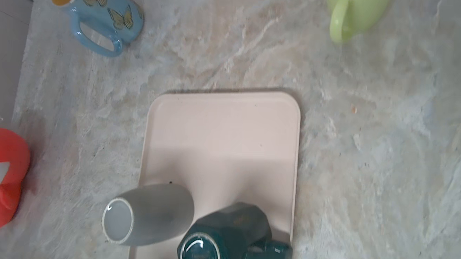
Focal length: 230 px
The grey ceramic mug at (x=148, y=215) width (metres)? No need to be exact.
around 0.07 m

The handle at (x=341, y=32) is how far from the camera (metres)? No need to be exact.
around 0.26 m

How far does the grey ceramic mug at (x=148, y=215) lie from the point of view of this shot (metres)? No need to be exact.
around 0.30 m

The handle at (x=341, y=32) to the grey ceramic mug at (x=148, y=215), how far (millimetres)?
around 307 mm

